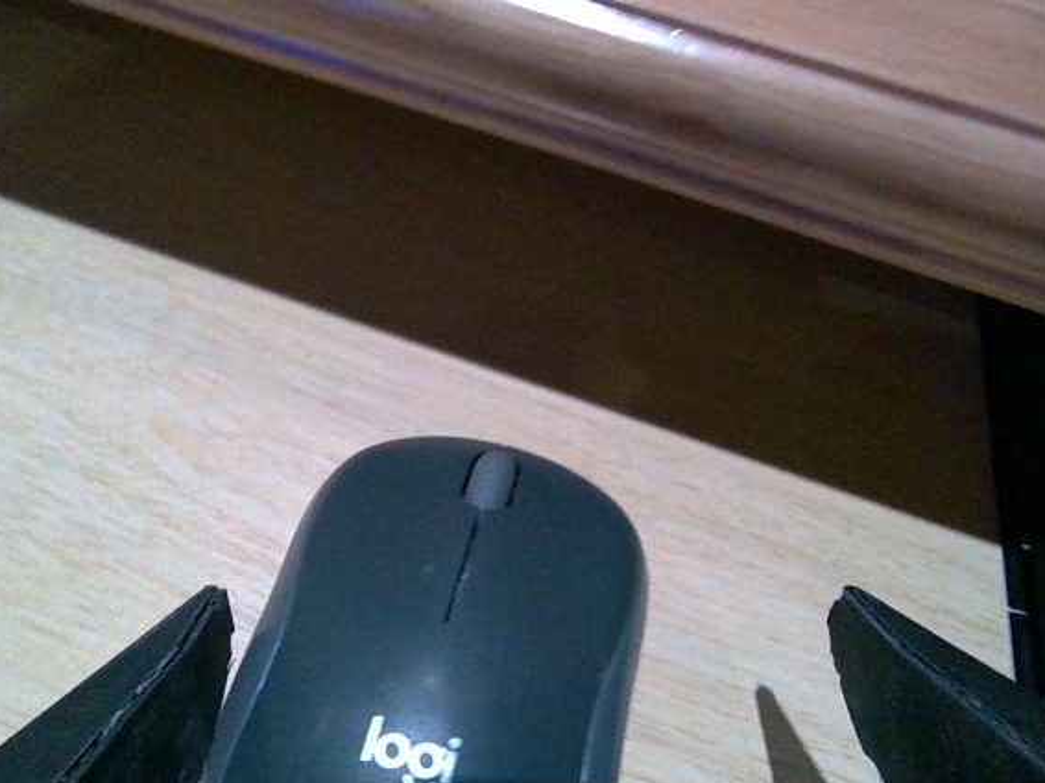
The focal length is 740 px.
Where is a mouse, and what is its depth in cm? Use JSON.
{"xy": [423, 715], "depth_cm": 9.1}
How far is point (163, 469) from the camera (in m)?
0.143
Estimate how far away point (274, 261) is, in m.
0.177
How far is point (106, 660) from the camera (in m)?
0.122
